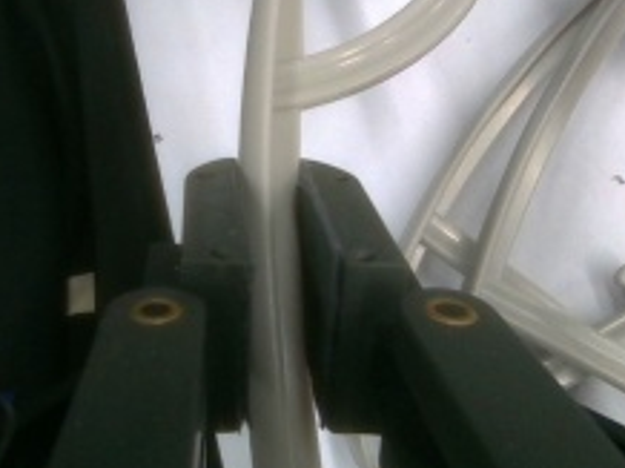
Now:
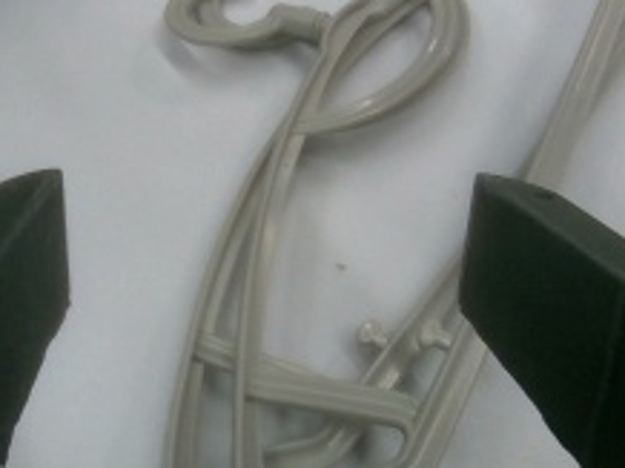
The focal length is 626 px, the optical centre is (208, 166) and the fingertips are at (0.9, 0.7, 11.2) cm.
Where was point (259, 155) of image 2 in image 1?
[573, 4]
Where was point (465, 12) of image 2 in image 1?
out of view
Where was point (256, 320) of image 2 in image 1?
[509, 224]
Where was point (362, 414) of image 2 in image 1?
[594, 369]
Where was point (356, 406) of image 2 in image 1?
[593, 355]
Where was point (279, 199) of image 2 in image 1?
[582, 79]
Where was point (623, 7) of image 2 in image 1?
out of view
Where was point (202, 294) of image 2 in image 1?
[447, 166]
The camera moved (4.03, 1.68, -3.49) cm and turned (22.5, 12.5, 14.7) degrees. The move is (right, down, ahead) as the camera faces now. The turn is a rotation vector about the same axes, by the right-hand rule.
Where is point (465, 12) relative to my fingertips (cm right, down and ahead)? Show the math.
In image 1: out of view, so can't triangulate
Depth by eye ≈ 29.2 cm
Right of the camera = (x - centre x) × depth / focal length = (465 - 208) × 29.2 / 626 = 12.0 cm
Down from the camera = (y - centre y) × depth / focal length = (12 - 166) × 29.2 / 626 = -7.2 cm
Offset = (right, down, depth) - fingertips = (12.0, -7.2, 29.2) - (0.9, 0.7, 11.2) = (11.1, -7.9, 18.0) cm
Would closing now pinch that exact spot? no
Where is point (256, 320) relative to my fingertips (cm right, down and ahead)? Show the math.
In image 1: (509, 224)
Lens distortion: small
Without the rotation = (509, 224) rotated by (-22.5, -12.5, -14.7) degrees = (411, 410)
Parallax in x = 411 - 256 = 155 px
Pixels from centre = 411 - 208 = 203 px
Depth = (focal length × move right - pixels from centre × move ahead) / parallax = (626 × 4.03 - 203 × (-3.49)) / 155 = (2522.78 - (-708.47)) / 155 = 3231.25 / 155 = 20.8 cm
Right of the camera = (x - centre x) × depth / focal length = (256 - 208) × 20.8 / 626 = 1.6 cm
Down from the camera = (y - centre y) × depth / focal length = (320 - 166) × 20.8 / 626 = 5.1 cm
Offset = (right, down, depth) - fingertips = (1.6, 5.1, 20.8) - (0.9, 0.7, 11.2) = (0.7, 4.4, 9.6) cm
Would closing now pinch that exact spot? no
